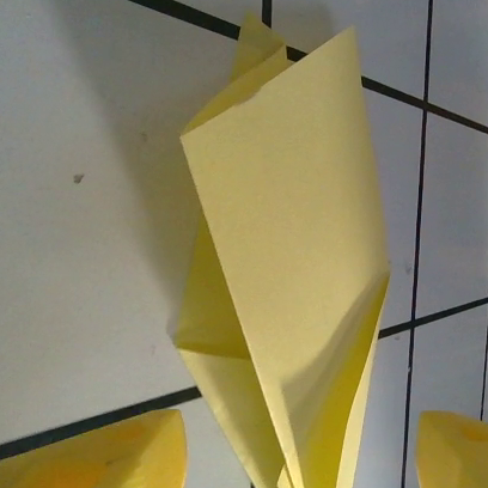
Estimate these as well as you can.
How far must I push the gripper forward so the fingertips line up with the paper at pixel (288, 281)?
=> Around 42 mm.
